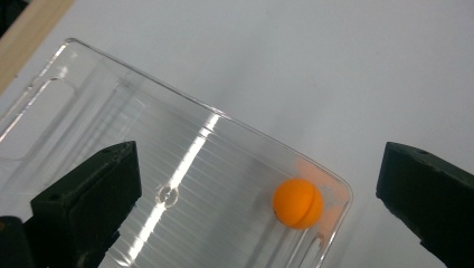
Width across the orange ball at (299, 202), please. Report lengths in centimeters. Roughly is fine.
4 centimeters

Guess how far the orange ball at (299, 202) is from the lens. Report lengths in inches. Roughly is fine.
7 inches

